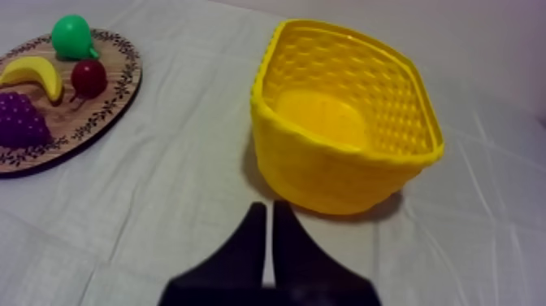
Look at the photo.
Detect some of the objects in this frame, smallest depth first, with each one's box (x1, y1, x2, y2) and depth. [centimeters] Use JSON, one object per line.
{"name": "purple toy grapes", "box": [0, 93, 51, 149], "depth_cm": 25.2}
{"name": "round wooden tray", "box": [0, 29, 141, 178], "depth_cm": 30.1}
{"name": "yellow toy banana", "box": [0, 56, 63, 101], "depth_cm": 31.5}
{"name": "red toy cherry", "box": [71, 59, 107, 99], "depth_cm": 32.1}
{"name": "green toy pear", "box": [52, 15, 99, 59], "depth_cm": 35.5}
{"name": "yellow basket", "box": [251, 20, 444, 214], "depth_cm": 41.3}

